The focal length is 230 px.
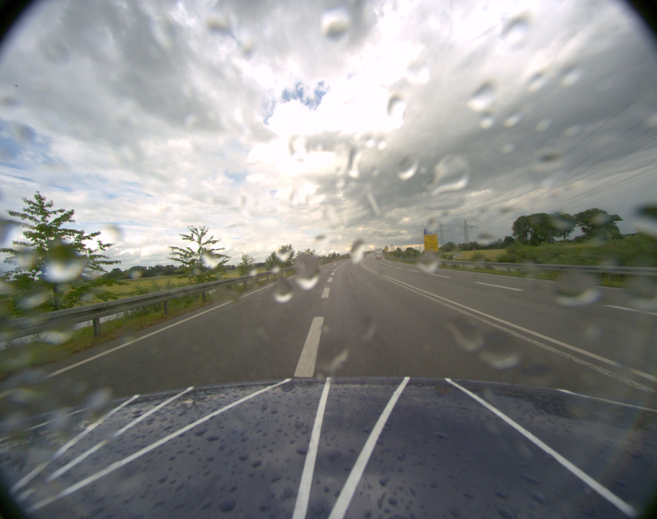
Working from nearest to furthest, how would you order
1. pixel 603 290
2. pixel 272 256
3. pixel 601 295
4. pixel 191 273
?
pixel 601 295 < pixel 603 290 < pixel 191 273 < pixel 272 256

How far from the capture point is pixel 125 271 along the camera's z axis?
37.0 ft

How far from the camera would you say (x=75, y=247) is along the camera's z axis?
9.79 metres

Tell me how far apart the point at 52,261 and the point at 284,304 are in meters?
9.31

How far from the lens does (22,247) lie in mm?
9271

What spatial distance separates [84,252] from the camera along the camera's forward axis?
32.0 ft

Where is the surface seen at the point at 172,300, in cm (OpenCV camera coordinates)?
(-484, 119, 709)

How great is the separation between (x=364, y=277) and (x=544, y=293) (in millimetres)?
10812

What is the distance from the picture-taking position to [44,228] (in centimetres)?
805

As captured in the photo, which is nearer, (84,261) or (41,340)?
(41,340)

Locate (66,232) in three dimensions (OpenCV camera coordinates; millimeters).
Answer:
(-10816, -1201, 9456)

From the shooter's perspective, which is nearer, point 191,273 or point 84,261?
point 84,261

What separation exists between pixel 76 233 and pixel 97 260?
1.35 metres

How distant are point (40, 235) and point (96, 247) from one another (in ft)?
6.01

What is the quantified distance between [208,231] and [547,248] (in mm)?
44110

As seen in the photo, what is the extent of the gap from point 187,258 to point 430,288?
17481 millimetres

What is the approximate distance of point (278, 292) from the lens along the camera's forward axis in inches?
459

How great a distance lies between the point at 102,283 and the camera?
1085cm

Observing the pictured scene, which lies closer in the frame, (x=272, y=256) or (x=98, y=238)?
(x=98, y=238)

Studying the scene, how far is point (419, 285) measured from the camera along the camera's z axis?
40.8 feet

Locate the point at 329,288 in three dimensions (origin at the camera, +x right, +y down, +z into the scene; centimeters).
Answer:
(-2, 144, 1268)

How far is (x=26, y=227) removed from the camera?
28.6ft

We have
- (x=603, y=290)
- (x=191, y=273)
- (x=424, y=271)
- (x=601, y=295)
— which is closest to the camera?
(x=601, y=295)
